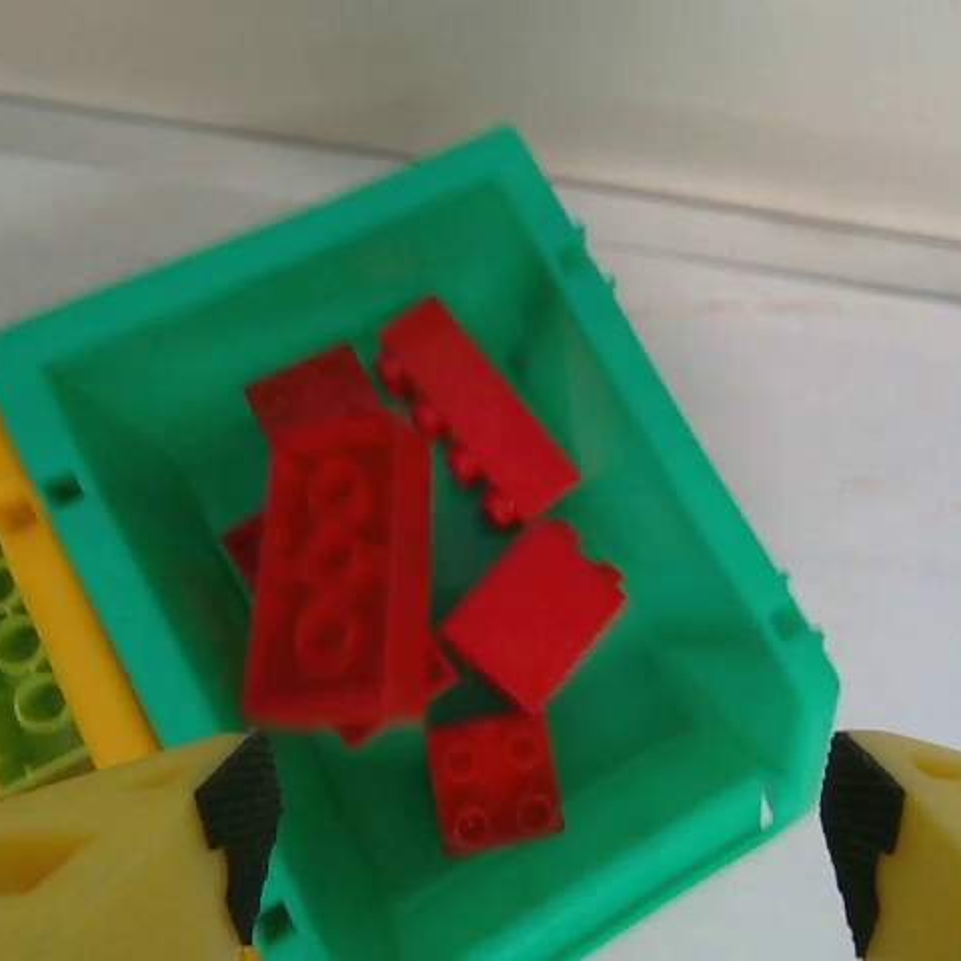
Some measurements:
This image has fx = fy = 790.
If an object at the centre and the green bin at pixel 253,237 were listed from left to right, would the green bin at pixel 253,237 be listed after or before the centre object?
before
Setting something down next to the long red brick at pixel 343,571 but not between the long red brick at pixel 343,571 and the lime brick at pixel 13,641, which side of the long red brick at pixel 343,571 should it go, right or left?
right
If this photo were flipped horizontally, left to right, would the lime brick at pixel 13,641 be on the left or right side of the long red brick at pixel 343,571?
right
